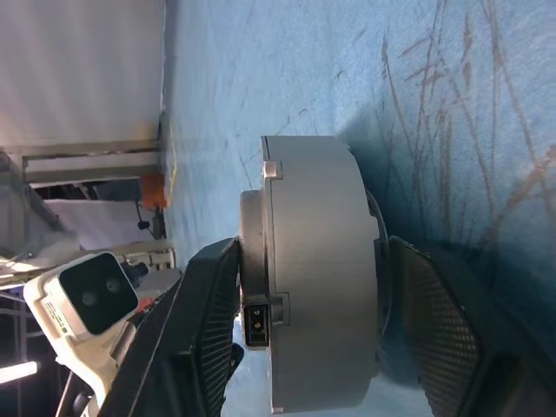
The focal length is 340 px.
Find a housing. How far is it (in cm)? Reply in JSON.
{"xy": [317, 270], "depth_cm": 8.8}
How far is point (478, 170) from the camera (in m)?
0.084
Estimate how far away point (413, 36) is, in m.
0.099
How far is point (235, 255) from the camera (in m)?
0.097
